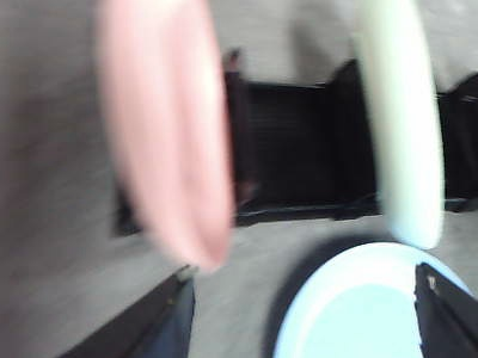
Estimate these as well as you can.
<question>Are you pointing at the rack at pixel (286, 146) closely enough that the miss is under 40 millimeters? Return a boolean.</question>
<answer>false</answer>
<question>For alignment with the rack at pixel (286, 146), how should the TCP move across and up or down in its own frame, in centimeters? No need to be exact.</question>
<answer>2 to the left, 8 down</answer>
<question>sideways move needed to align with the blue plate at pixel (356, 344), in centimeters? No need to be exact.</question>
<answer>4 to the right</answer>
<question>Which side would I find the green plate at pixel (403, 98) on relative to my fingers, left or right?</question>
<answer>right</answer>
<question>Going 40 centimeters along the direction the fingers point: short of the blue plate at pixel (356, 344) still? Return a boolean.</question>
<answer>false</answer>
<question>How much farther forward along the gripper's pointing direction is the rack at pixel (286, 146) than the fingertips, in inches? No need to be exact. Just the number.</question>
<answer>12</answer>
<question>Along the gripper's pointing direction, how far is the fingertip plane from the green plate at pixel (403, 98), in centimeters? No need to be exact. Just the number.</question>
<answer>20</answer>
